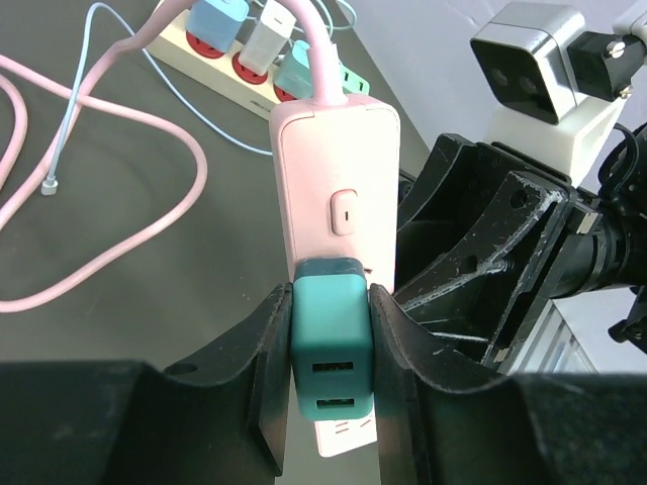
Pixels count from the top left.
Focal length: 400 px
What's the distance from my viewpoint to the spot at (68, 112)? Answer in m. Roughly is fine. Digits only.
0.28

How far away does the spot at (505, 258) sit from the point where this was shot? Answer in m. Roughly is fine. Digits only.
0.17

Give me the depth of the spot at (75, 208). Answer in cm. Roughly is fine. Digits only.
29

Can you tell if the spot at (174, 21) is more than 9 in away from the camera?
yep

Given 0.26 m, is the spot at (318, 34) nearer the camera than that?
yep

